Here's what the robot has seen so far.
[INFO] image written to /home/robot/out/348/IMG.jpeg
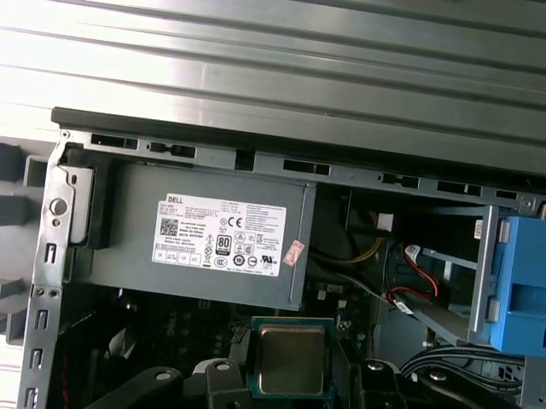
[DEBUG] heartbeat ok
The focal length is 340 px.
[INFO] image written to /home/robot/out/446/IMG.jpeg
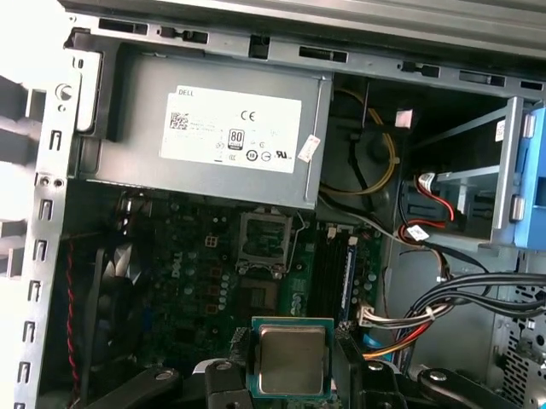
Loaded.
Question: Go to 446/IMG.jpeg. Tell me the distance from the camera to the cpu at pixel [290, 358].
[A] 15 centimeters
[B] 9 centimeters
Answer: A

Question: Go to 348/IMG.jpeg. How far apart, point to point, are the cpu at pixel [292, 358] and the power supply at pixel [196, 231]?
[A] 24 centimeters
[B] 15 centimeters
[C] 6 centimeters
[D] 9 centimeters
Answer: D

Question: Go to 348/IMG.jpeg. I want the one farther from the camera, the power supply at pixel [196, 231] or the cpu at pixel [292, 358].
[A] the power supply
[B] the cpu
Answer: A

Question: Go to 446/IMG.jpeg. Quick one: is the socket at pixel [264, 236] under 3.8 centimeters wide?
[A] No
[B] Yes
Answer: A

